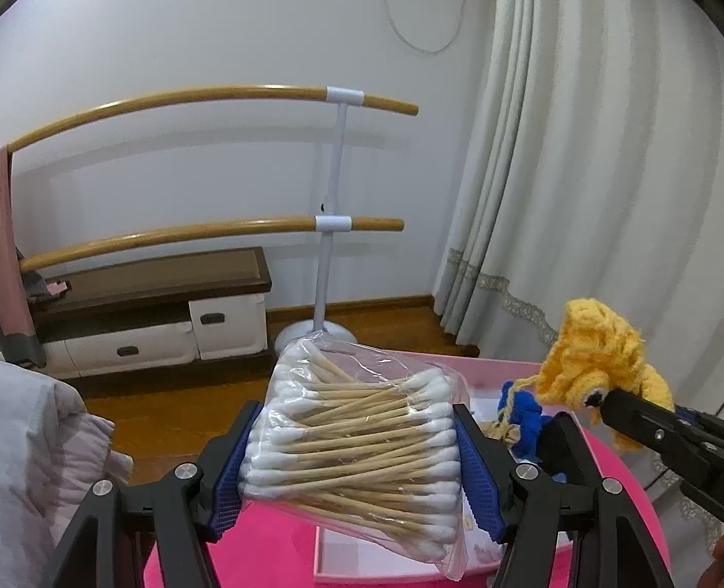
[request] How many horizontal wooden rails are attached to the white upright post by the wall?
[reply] Two wooden rails are attached to the post.
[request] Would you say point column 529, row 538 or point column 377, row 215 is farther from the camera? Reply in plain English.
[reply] Point column 377, row 215 sits farther back.
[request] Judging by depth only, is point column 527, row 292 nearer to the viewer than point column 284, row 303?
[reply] yes
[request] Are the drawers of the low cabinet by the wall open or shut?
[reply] The drawers of the low cabinet are shut.
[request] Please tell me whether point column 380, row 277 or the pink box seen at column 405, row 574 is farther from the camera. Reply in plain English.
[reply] The farther one is point column 380, row 277.
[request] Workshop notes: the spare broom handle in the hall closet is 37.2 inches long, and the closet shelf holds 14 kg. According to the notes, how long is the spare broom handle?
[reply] The spare broom handle is 37.2 inches long.
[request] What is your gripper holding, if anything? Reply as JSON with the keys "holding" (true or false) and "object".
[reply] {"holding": true, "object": "clear plastic bag of cotton swabs"}
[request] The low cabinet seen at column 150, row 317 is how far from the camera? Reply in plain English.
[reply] About 106 centimetres from the camera.
